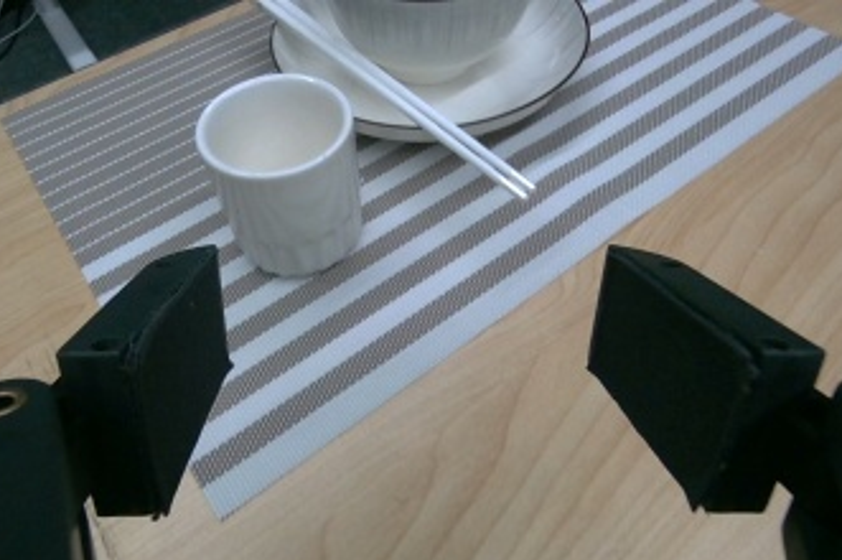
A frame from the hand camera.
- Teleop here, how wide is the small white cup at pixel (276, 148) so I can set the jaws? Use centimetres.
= 5.7
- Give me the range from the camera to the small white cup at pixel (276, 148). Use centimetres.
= 25.7
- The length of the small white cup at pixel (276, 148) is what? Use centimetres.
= 8.5
